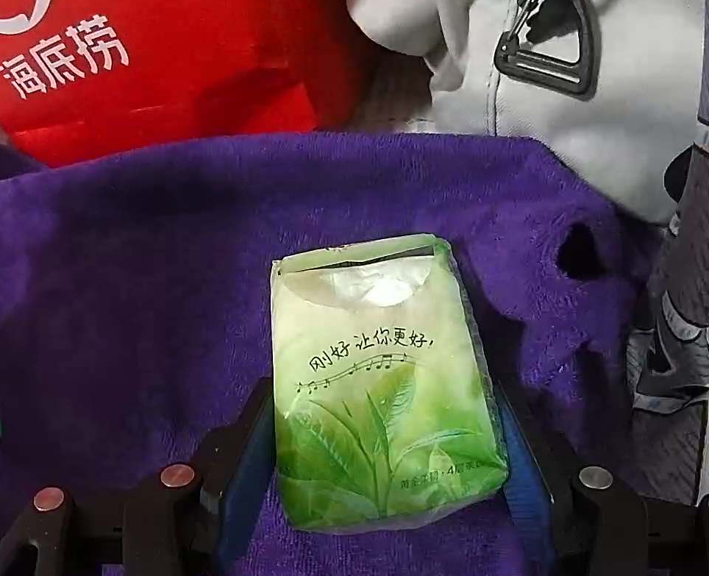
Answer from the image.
Prompt: Between the spot at pixel (61, 503) and the light green tissue pack at (378, 384), what's closest to the camera? Use a full sentence.
Response: Between the light green tissue pack at (378, 384) and the spot at pixel (61, 503), the nearer to the camera turns out to be the spot at pixel (61, 503).

Prompt: Between the spot at pixel (340, 198) and the spot at pixel (475, 291), what's closest to the camera? Use a full sentence.
Response: Between the spot at pixel (475, 291) and the spot at pixel (340, 198), the nearer to the camera turns out to be the spot at pixel (475, 291).

Prompt: Between the spot at pixel (486, 85) and the spot at pixel (533, 445), what's closest to the camera? Use a full sentence.
Response: Between the spot at pixel (533, 445) and the spot at pixel (486, 85), the nearer to the camera turns out to be the spot at pixel (533, 445).

